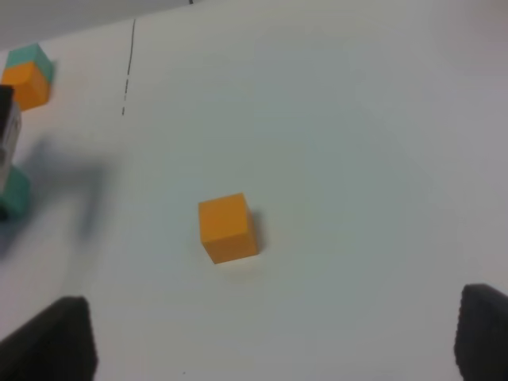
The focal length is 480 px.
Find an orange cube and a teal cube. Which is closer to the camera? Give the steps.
Orange cube: at (226, 228), depth: about 38.1 cm
Teal cube: at (14, 200), depth: about 48.6 cm
Compare the depths: 38.1 < 48.6
Closer: orange cube
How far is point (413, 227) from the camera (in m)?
0.40
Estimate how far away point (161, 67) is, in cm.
61.3
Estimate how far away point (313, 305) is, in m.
0.37
